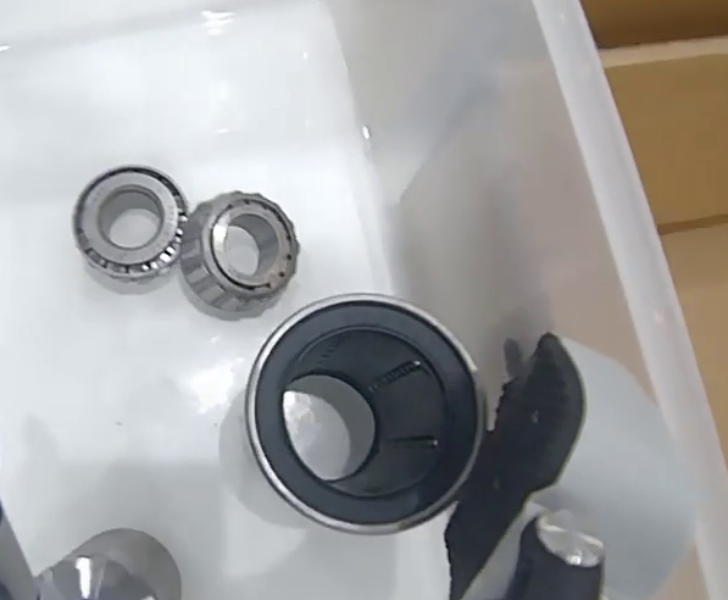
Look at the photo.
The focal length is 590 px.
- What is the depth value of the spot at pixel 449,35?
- roughly 6.5 inches
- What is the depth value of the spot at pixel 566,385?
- roughly 3.8 inches
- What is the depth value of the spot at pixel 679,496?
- roughly 3.5 inches
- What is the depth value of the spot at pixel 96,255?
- roughly 6.9 inches
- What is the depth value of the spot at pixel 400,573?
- roughly 7.3 inches
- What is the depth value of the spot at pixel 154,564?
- roughly 6.1 inches
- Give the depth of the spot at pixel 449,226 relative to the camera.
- roughly 7.1 inches
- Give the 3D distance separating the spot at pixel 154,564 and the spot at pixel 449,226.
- roughly 5.1 inches
